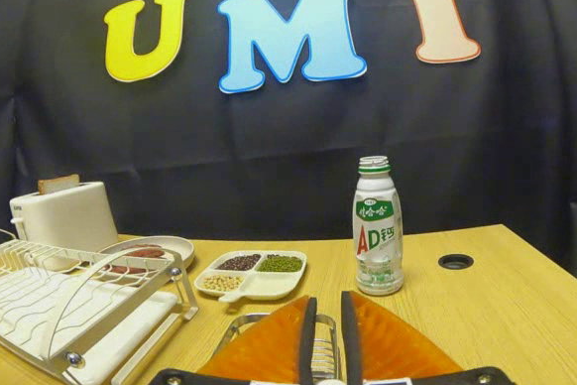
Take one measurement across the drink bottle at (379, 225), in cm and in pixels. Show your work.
Real size ~ 5.9 cm
Endpoints: (351, 227), (402, 224)
Size in the image = sqrt((402 - 351)**2 + (227 - 224)**2) = 51 px
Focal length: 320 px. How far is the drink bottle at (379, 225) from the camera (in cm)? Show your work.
Distance = focal length * real size / size in the image = 320 * 5.9 / 51 = 37.0 cm
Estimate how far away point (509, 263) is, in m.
0.416
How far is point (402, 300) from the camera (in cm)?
36.1
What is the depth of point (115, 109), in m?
0.710
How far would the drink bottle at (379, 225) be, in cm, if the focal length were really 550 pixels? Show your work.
Distance = focal length * real size / size in the image = 550 * 5.9 / 51 = 63.6 cm
